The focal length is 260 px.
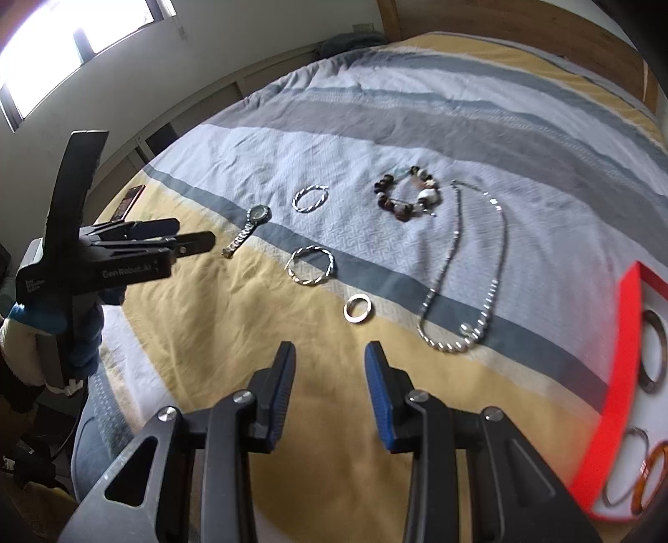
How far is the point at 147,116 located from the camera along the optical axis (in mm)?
783

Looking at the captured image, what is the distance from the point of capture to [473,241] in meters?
0.184

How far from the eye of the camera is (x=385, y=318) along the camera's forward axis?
172 mm

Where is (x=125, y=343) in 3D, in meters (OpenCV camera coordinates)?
(-0.233, 0.071, 0.217)

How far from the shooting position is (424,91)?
41.3 centimetres

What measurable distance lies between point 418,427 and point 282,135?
447mm

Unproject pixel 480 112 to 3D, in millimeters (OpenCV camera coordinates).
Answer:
(259, -291, 315)

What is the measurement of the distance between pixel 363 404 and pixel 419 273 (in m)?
0.101

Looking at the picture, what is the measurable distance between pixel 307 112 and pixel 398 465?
555 mm

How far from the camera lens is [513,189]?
0.204m

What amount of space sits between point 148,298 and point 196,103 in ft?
4.160

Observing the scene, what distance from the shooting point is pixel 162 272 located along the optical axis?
13.8cm

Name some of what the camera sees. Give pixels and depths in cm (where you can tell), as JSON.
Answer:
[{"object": "red-rimmed box", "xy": [622, 346]}, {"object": "watch", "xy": [248, 230], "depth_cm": 26.3}, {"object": "ring", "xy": [357, 313]}]

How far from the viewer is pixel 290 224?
251 mm

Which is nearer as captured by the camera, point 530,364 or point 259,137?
point 530,364

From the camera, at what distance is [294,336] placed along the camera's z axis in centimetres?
17.9

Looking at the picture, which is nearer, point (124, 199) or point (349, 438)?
point (349, 438)

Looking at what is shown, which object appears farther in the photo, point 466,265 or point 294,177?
point 294,177
